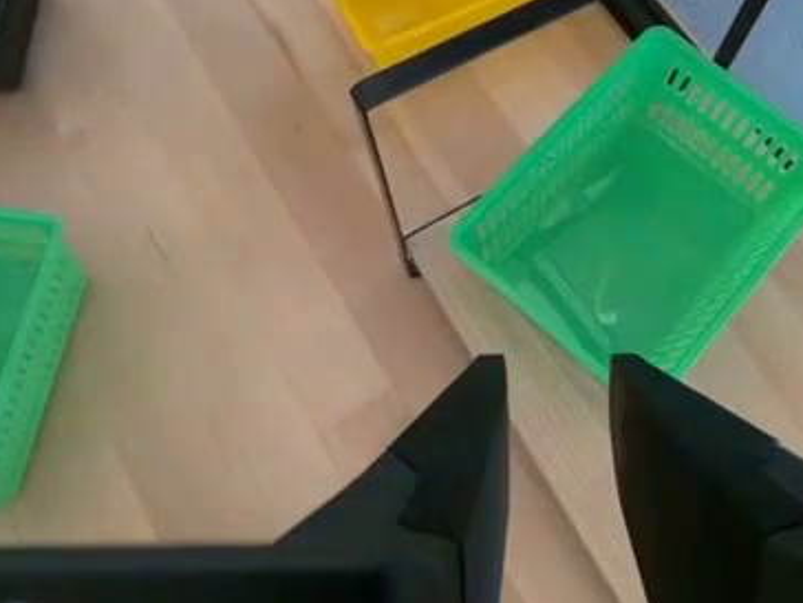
If you pull the green basket @ (629, 233) toward the centre of the photo, on which side of it are you, right or left? Answer: left
If the camera rolled a half turn around its lens axis, which side of the image would the green basket @ (629, 233) be on, right or left? Answer: left
